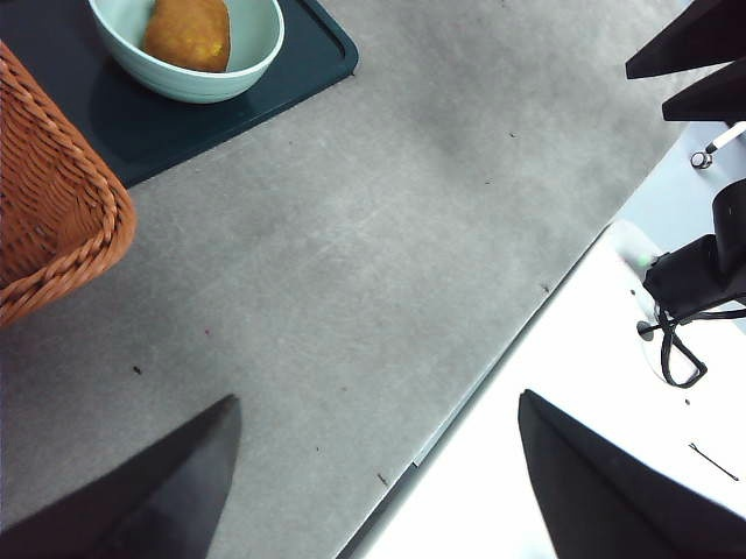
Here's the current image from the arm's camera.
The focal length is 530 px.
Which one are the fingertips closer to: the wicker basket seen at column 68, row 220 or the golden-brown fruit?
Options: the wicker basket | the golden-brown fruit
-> the wicker basket
